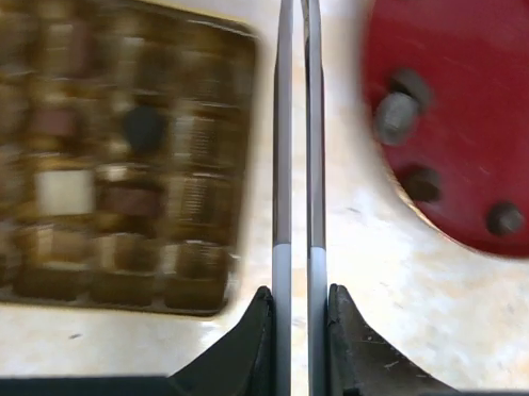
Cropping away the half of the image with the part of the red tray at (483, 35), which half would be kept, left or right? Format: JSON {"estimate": "left"}
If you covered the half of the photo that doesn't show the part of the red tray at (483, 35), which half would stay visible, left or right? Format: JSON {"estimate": "right"}
